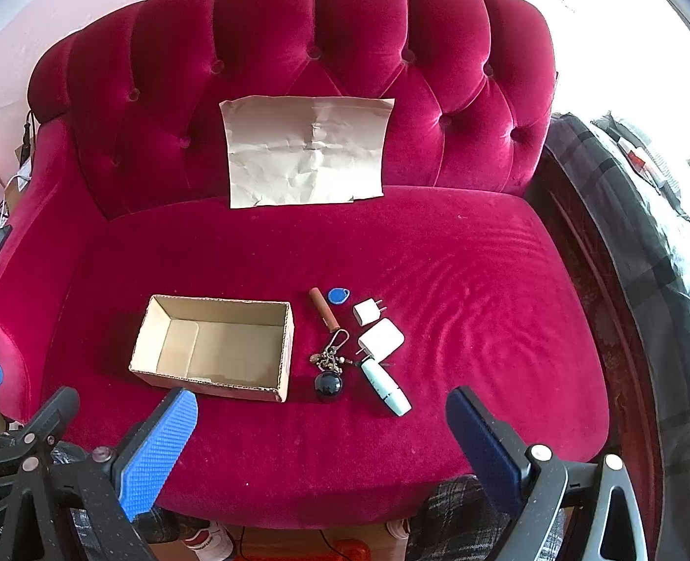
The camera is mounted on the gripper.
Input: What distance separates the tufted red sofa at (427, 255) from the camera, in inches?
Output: It's 20.3 inches away.
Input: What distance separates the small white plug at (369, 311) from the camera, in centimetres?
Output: Close to 42.8 centimetres.
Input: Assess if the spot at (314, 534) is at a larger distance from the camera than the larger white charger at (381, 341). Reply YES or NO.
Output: YES.
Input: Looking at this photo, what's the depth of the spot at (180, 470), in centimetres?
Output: I'd estimate 30.4 centimetres.
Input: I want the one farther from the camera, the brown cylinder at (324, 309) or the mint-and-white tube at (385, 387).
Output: That would be the brown cylinder.
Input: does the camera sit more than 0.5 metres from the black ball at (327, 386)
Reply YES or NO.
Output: NO.
